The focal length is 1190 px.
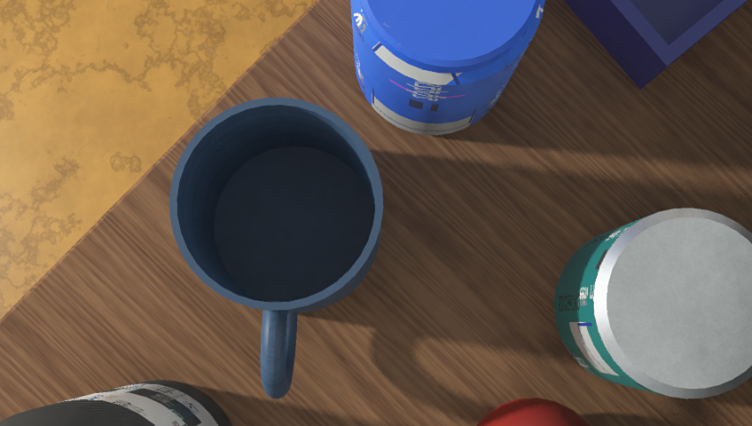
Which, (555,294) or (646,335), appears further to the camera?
(555,294)

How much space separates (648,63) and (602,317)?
5.57 inches

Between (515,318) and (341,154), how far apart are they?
11.5 cm

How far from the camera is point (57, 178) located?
134.0 cm

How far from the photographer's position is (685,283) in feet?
1.506

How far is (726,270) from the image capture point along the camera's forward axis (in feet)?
1.507

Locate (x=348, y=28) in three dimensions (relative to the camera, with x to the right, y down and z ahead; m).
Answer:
(-0.014, -0.090, 0.580)

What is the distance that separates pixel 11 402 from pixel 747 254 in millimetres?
340

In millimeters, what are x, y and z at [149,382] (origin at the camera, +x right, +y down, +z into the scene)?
(-102, 76, 533)

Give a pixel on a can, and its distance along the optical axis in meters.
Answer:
[662, 304], 0.458 meters

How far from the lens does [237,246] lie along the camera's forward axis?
566 millimetres

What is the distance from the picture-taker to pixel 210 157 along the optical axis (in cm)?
49.8

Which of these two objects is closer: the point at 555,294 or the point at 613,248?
the point at 613,248

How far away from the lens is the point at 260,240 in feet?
1.858

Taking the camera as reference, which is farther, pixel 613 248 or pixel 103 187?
pixel 103 187

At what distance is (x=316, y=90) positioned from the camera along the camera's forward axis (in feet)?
1.894

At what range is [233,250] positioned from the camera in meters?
0.566

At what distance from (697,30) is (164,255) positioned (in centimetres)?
26.7
